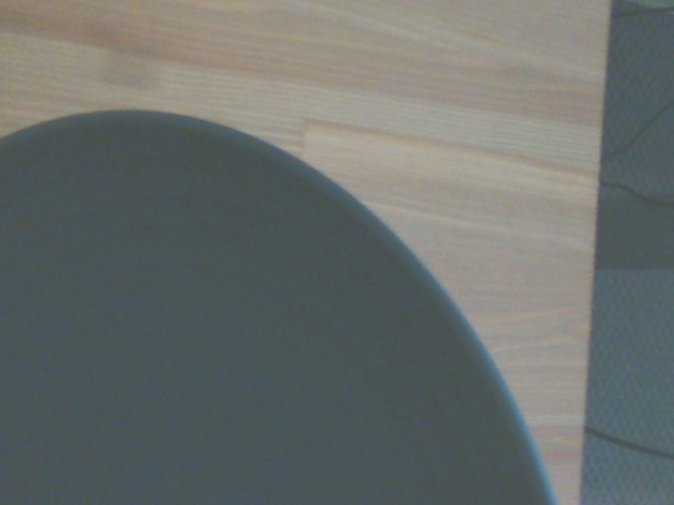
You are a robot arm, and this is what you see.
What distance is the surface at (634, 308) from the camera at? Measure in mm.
Around 1459 mm.
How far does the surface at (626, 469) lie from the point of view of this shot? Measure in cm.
It's about 144.1 cm away.
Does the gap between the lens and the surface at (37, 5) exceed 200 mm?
Yes
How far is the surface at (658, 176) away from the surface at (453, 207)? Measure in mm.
Close to 963 mm.
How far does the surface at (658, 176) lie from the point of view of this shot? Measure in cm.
It's roughly 134.9 cm from the lens.
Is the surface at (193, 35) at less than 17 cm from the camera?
No
